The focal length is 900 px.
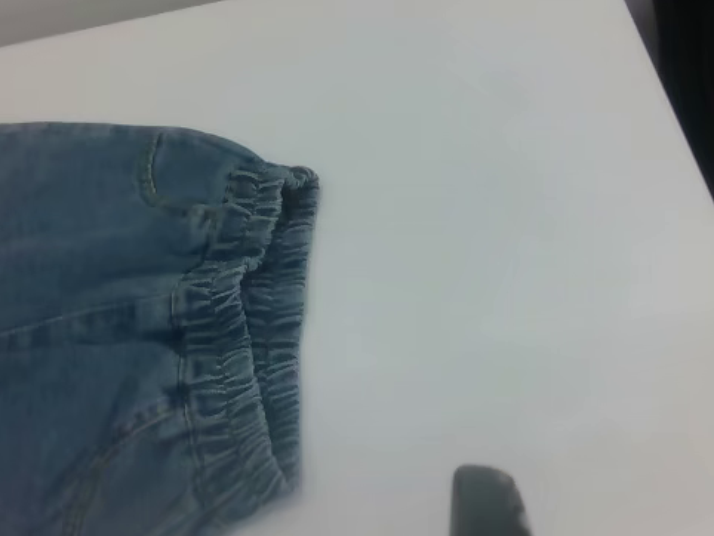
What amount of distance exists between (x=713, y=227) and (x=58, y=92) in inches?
18.33

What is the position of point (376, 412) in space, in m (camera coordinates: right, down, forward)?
(0.011, 0.078, 0.482)

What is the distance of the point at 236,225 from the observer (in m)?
0.563

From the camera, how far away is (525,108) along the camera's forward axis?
23.05 inches

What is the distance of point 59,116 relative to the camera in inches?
26.02

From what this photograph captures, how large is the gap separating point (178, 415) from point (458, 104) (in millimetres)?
272

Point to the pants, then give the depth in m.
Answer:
(21,336), 0.546 m

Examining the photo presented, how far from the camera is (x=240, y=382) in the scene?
1.630ft

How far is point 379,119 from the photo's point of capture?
60.3 centimetres

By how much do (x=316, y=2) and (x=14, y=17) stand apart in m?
0.270

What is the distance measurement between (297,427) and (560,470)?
13.7 cm

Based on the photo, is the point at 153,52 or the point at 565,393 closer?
the point at 565,393

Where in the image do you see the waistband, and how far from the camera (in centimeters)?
[243, 345], 51.1 centimeters

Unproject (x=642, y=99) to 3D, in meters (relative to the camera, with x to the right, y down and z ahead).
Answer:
(0.177, -0.105, 0.571)

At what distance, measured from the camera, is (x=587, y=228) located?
1.717 ft

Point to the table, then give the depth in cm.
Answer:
(511, 188), 55.0 cm

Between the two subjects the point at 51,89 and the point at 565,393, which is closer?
the point at 565,393

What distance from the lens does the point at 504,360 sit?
48.6cm

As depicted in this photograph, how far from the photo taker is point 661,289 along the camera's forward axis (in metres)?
0.492
